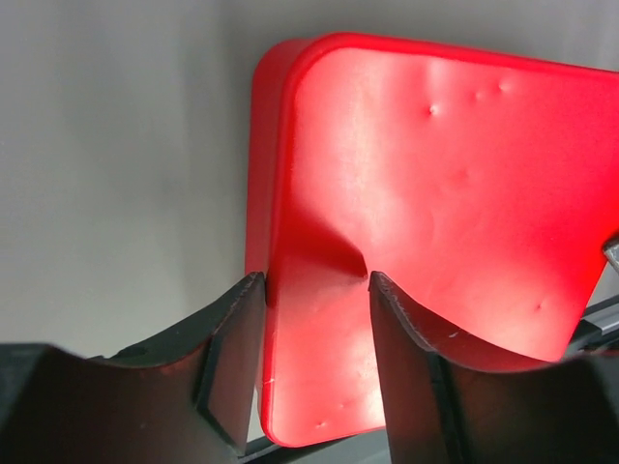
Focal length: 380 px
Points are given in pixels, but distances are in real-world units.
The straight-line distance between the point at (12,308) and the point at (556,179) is 24.9 centimetres.
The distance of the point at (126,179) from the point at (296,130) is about 9.1 centimetres.
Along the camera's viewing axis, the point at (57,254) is 16.7 centimetres out.
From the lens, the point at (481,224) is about 15.8 centimetres away.
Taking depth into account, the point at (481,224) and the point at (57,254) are 18.5 centimetres apart.
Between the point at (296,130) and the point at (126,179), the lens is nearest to the point at (296,130).
